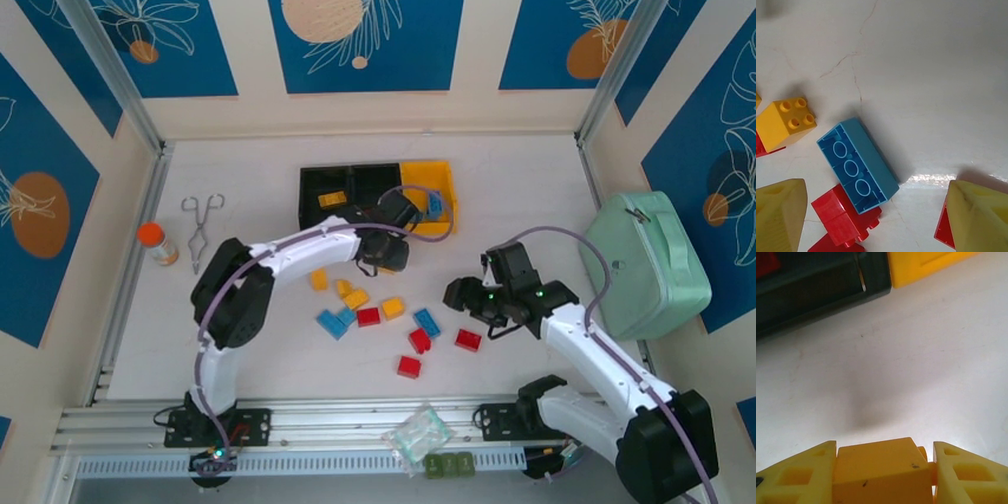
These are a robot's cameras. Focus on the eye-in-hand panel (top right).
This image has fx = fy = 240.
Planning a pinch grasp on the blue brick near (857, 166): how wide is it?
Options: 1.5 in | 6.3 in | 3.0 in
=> 1.5 in
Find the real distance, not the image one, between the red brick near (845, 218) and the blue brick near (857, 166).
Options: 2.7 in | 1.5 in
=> 1.5 in
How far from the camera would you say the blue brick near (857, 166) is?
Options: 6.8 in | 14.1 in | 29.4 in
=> 6.8 in
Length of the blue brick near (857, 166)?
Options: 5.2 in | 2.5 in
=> 2.5 in
